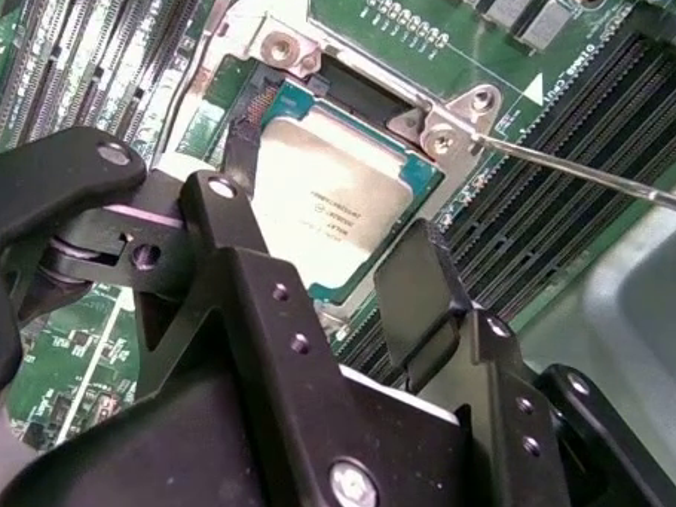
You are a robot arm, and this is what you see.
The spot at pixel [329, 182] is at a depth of 14.9 cm.
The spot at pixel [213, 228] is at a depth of 9.8 cm.
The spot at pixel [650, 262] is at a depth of 17.5 cm.
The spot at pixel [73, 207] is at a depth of 9.0 cm.
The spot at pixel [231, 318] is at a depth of 8.1 cm.
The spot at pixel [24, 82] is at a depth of 13.1 cm.
